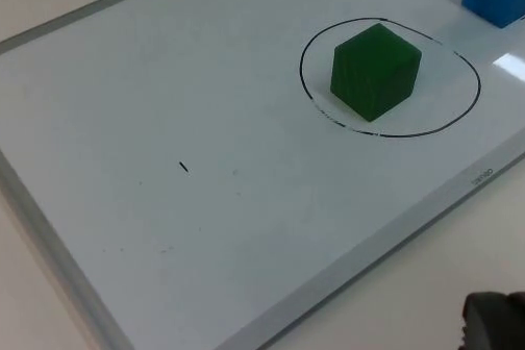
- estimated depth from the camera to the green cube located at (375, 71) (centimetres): 49.9
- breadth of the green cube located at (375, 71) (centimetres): 7.3
